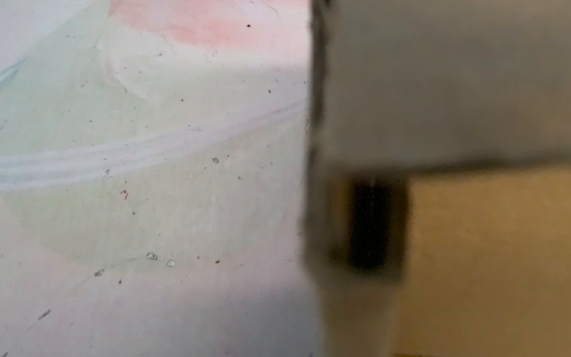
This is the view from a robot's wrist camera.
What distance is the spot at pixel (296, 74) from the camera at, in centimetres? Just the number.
22.3

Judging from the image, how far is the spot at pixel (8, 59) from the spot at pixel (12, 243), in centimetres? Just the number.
11.5

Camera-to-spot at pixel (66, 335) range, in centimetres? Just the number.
17.8

